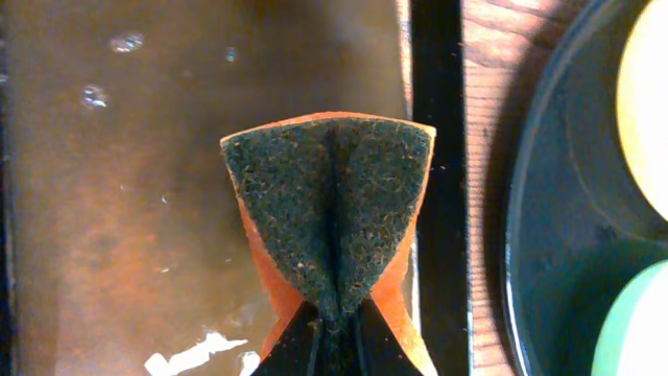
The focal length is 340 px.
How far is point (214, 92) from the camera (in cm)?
14.9
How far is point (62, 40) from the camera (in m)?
0.13
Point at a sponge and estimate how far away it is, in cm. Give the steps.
Location: (328, 168)
Opposite edges: (328, 113), (328, 353)
Apparent size = 353 - 113 = 240 px
True size ≈ 6.2 cm
Depth = focal length * true size / apparent size = 340 * 6.2 / 240 = 8.8 cm
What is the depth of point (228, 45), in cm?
14.9
